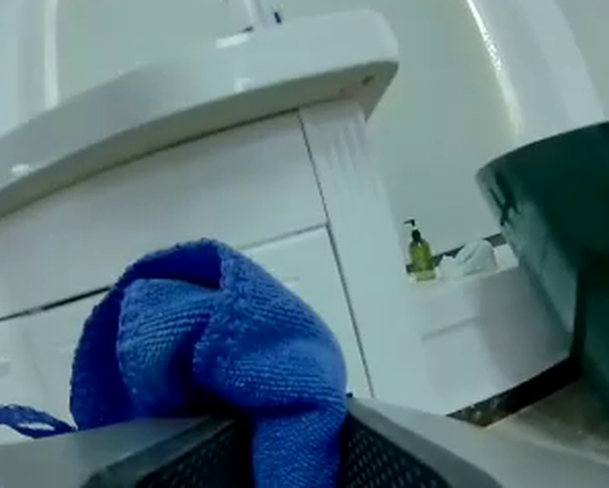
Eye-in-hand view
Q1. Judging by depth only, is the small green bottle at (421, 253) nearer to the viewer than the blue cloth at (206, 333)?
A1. No.

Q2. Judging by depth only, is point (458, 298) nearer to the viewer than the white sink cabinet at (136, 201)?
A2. No.

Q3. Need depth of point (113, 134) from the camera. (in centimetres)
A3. ~19.3 cm.

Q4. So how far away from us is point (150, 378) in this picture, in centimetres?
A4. ~7.2 cm.

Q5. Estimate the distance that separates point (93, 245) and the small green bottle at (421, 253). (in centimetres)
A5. ~86.1 cm.

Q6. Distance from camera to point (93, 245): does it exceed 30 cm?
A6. No.

